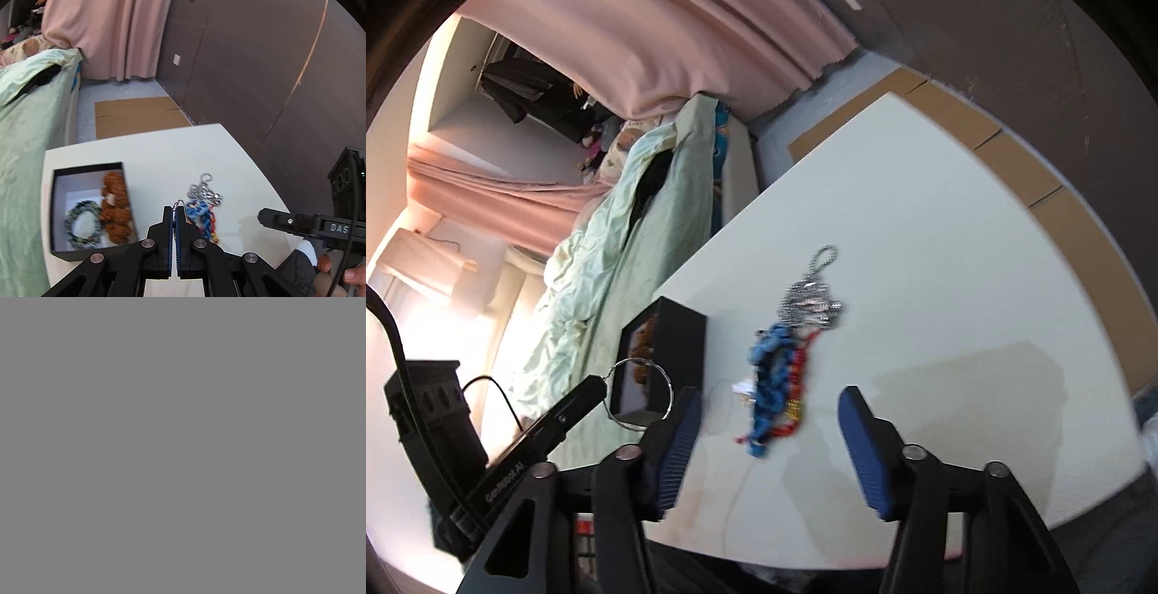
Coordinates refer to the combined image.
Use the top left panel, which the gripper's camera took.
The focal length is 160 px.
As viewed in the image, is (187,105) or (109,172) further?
(187,105)

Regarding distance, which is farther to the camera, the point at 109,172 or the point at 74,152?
the point at 74,152

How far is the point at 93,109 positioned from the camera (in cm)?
114.3

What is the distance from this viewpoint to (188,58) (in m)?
1.145

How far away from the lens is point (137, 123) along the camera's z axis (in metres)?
1.122

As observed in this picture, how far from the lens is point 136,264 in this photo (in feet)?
0.183

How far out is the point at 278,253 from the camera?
211 millimetres

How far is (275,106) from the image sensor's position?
2.069 feet

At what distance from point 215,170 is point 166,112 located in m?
1.046

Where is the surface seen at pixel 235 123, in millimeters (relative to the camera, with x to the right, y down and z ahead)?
(290, -145, 867)

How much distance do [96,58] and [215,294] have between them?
1.695 metres

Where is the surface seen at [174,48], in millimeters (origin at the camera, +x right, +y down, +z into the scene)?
(-58, -912, 1291)

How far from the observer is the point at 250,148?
2.607 feet

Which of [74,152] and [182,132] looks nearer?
[74,152]

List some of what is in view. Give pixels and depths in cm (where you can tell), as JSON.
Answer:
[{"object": "green beaded bracelet", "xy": [83, 224]}, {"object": "thin silver hoop", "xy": [181, 201]}, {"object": "white table", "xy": [145, 149], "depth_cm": 32.6}, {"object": "black box", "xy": [86, 168], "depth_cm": 19.7}]

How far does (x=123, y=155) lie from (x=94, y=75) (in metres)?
1.503

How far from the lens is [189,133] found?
0.395 meters

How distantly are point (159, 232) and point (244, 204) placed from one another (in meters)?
0.240
